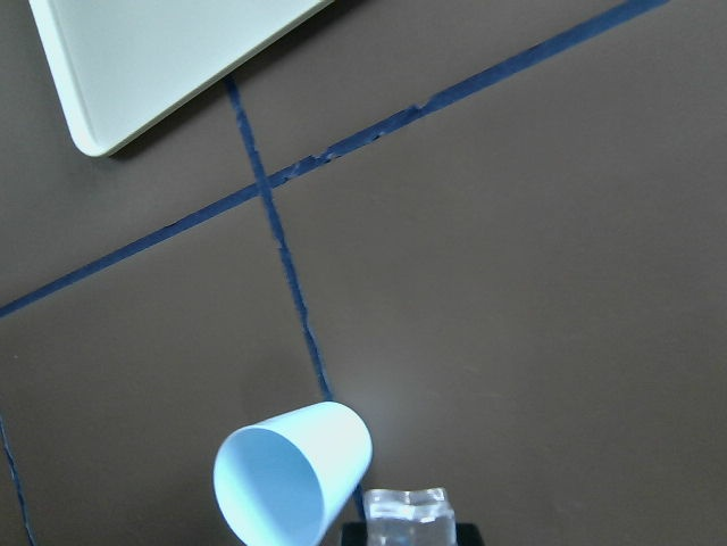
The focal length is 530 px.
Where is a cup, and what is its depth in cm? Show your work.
Location: (289, 471)
Opposite edges: (220, 506), (370, 455)
Apparent size = sqrt((370 - 220)**2 + (506 - 455)**2) = 158 px
Real size ~ 9.9 cm
Depth = focal length * real size / apparent size = 530 * 9.9 / 158 = 33.2 cm
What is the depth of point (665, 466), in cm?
28.5
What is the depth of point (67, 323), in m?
0.490
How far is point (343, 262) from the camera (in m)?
0.362
